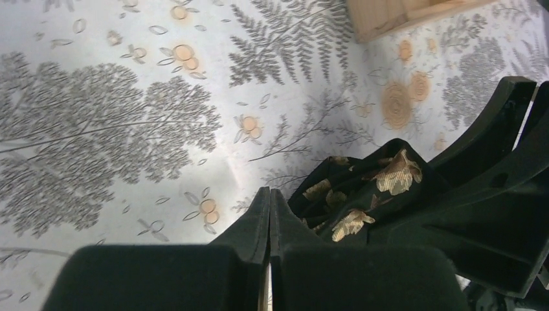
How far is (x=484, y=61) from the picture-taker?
34.1 cm

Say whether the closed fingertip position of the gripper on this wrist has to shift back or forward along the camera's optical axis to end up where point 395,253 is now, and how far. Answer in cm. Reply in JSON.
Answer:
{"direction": "back", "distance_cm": 11.6}

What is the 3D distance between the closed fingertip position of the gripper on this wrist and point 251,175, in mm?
45

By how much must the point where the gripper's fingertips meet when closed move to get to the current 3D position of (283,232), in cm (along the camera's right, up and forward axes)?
(0.5, -0.4, -6.3)

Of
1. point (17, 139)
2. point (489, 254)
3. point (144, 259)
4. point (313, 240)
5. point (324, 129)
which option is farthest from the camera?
point (324, 129)

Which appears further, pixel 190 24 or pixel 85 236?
pixel 190 24

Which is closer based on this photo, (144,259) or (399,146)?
(144,259)

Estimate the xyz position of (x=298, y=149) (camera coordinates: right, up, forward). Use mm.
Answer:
(17, 6, 209)

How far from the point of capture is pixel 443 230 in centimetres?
15.8

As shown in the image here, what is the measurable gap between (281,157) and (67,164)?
127 mm

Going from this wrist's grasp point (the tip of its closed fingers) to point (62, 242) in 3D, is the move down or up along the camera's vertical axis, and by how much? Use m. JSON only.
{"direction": "down", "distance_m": 0.024}

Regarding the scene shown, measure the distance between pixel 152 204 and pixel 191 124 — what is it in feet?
0.17

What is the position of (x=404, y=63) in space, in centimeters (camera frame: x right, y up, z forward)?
(12.5, 9.2, 26.8)

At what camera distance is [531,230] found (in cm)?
13.6

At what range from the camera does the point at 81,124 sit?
0.472ft

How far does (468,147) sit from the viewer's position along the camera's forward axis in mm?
170

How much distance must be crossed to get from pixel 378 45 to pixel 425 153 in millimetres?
120

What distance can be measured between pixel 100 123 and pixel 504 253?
0.22m

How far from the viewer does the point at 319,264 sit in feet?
0.11

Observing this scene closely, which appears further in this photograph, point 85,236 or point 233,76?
point 233,76

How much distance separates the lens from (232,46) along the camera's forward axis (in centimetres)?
18.3

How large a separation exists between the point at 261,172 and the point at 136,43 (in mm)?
109

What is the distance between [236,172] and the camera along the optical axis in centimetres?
18.6

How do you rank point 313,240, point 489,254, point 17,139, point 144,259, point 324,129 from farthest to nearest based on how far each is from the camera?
point 324,129 → point 489,254 → point 17,139 → point 313,240 → point 144,259

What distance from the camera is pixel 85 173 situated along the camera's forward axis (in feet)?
0.48

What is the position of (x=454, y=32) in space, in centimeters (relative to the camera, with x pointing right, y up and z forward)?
(20.0, 14.2, 30.8)

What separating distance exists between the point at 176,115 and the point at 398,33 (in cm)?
22.2
